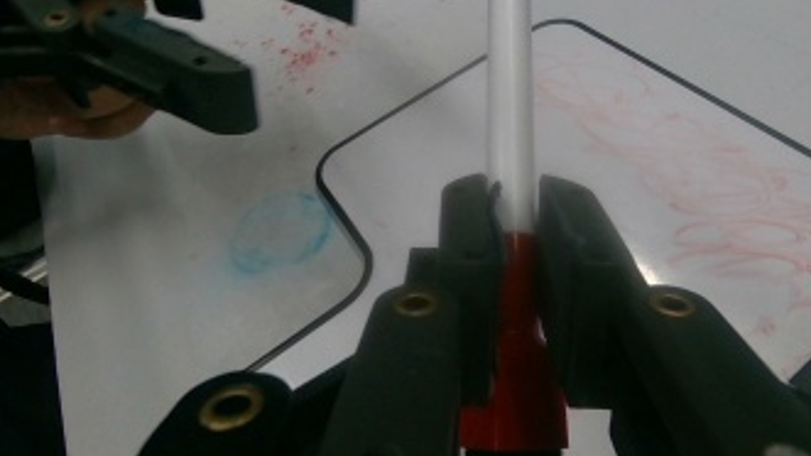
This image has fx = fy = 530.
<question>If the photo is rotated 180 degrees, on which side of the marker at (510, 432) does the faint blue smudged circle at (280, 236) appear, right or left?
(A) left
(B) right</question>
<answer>(B) right</answer>
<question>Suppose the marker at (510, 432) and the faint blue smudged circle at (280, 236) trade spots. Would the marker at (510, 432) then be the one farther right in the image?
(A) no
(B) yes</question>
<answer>(A) no</answer>
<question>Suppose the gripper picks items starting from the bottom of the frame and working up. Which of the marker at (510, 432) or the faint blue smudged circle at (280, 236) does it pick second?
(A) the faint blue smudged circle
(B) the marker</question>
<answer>(A) the faint blue smudged circle</answer>
